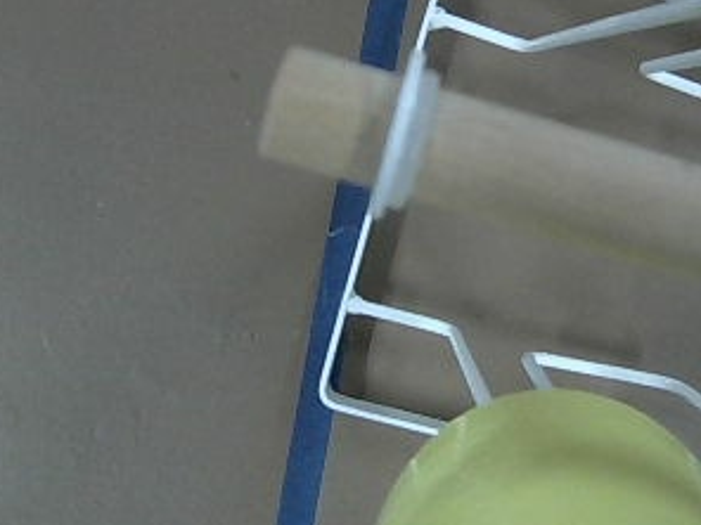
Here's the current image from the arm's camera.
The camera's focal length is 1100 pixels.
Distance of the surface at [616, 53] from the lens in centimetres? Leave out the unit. 28.8
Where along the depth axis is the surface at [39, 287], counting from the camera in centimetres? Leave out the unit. 30.2
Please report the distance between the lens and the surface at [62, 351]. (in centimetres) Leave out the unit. 30.3
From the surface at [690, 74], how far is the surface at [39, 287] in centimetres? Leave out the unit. 18.2
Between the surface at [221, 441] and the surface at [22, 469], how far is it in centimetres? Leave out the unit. 5.2
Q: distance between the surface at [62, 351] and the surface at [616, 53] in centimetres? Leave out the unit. 16.7
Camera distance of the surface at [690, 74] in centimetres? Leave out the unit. 28.8
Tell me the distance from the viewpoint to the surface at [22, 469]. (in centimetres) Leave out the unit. 30.6
